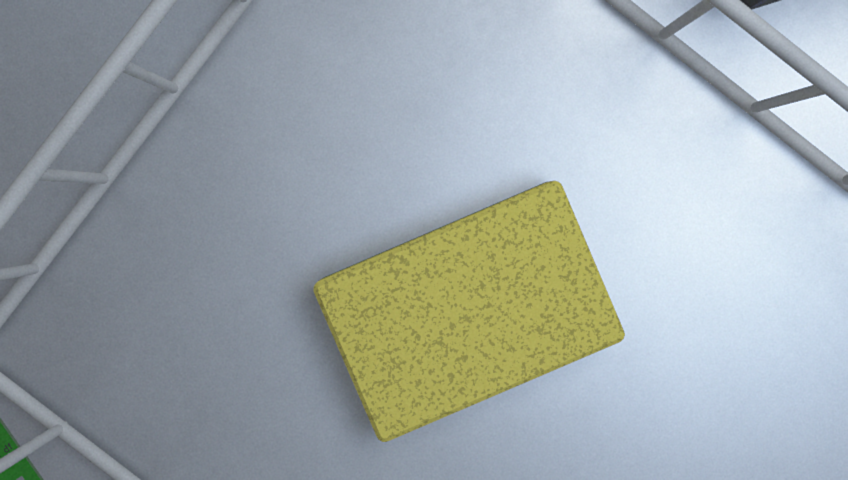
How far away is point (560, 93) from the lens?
1.538 feet

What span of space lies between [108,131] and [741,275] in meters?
0.282

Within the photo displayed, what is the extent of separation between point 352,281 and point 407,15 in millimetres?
118

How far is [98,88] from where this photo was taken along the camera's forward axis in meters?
0.373

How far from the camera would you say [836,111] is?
0.469 metres

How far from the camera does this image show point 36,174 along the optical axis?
1.229 feet

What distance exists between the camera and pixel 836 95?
0.374 metres

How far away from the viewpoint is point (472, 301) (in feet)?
1.467

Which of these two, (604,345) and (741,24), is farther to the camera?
(604,345)

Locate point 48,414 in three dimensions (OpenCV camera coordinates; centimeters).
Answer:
(-16.2, 7.5, 46.6)

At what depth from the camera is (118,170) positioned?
463mm

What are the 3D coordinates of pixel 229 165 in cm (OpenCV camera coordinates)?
(-8.4, -3.2, 46.9)

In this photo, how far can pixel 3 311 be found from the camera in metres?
0.464

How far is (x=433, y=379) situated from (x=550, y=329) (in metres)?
0.053

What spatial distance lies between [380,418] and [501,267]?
8.0 centimetres

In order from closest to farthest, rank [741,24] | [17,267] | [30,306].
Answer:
[741,24]
[17,267]
[30,306]

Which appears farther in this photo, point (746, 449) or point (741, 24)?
point (746, 449)
